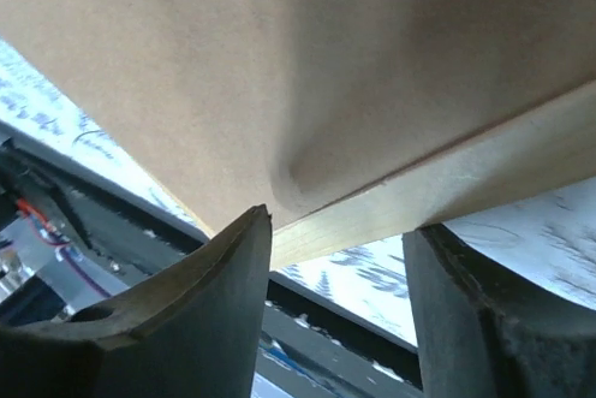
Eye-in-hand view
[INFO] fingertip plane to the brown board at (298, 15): 0.011m
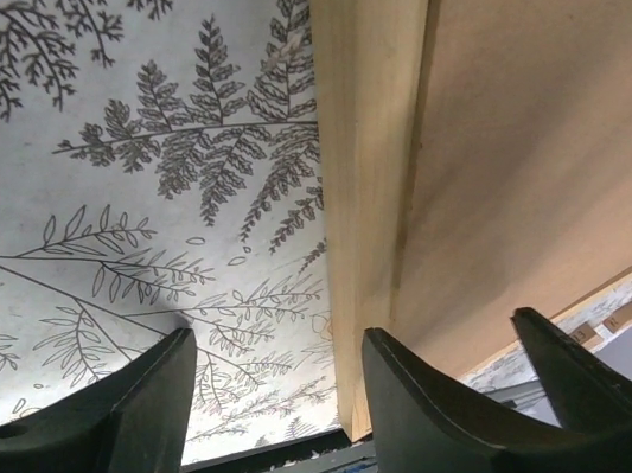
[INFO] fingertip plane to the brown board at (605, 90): 0.043m
